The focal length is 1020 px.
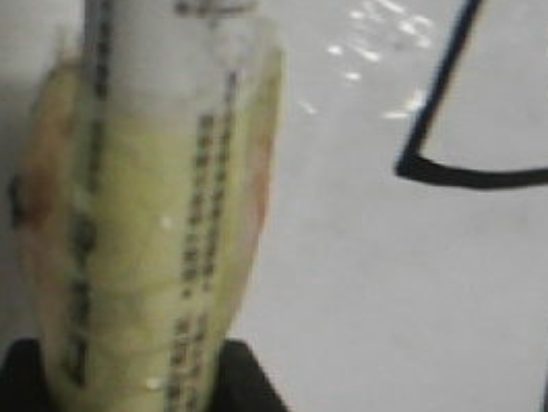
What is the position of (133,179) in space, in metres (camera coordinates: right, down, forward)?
(-0.012, -0.002, 0.089)

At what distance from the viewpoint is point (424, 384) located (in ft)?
0.590

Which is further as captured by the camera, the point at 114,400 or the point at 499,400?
the point at 499,400

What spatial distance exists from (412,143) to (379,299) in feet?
0.085

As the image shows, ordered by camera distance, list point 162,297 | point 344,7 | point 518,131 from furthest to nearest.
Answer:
point 518,131
point 344,7
point 162,297

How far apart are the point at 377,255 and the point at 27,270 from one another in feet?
0.233

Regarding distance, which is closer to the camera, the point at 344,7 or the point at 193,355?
the point at 193,355

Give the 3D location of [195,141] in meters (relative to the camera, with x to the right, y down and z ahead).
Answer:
(-0.007, -0.006, 0.088)

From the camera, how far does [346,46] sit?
14.9 cm

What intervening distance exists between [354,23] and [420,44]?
1.2cm

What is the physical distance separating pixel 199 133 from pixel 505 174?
0.311 ft

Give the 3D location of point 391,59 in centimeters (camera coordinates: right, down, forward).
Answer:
(1.7, -2.2, 15.3)

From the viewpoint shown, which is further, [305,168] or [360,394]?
[360,394]

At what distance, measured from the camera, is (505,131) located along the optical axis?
169 mm

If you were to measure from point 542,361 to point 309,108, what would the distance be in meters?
0.071

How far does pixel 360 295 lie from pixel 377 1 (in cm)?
4.7

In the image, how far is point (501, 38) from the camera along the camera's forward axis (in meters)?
0.162

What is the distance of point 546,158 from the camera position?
0.573 ft

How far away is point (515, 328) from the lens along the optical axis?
18.5 centimetres

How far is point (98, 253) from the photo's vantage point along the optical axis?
3.64 inches

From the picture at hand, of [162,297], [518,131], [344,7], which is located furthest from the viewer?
[518,131]

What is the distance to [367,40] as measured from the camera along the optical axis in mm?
150

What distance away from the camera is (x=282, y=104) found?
0.491 feet
